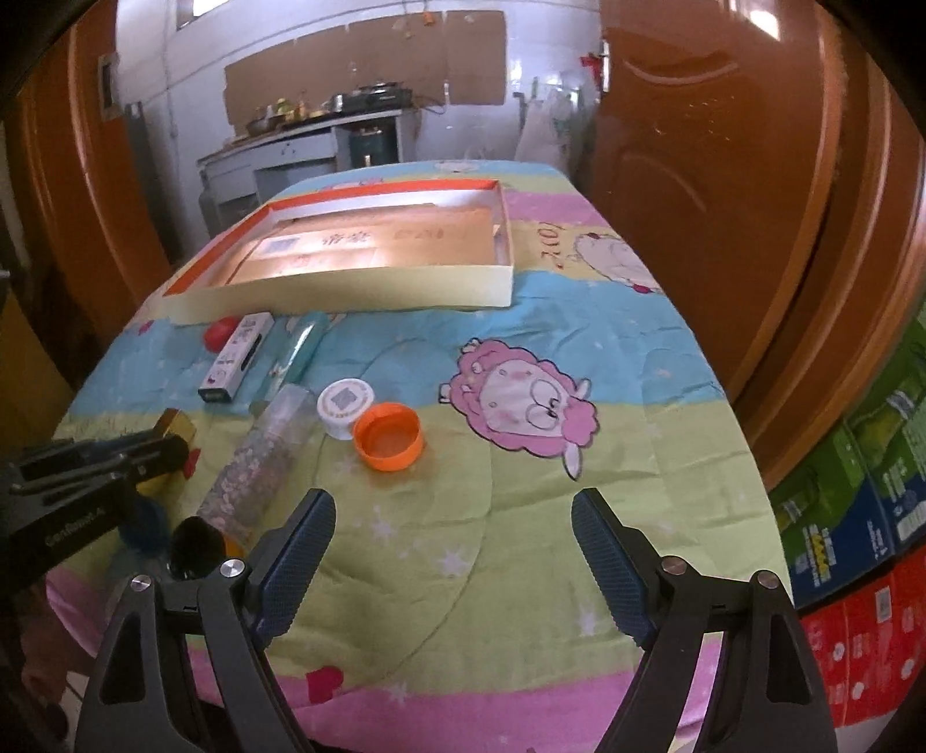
- At what distance from the camera does the orange cap at (388, 435) appear (cm)? Just the number.
= 15.9
- For a two-finger grasp, how wide is the orange cap at (388, 435) (cm)? Just the number.
= 3.1
- How far from the camera would you say the white cap at (345, 406) is (cm)? Just the number.
= 16.3
